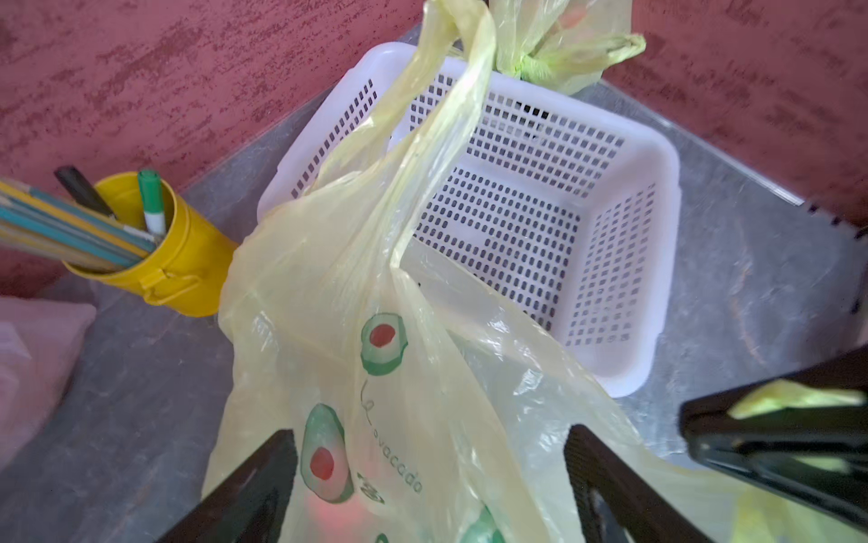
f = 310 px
Straight-line range from the fingertips to the white perforated basket at pixel (x=666, y=188): 32.5 cm.
Measured along the approach axis, the fingertips are short of the glossy yellow pencil cup at pixel (x=183, y=263) by 18.0 cm.
Compared with the jaws, the glossy yellow pencil cup at pixel (x=183, y=263) is off to the left.
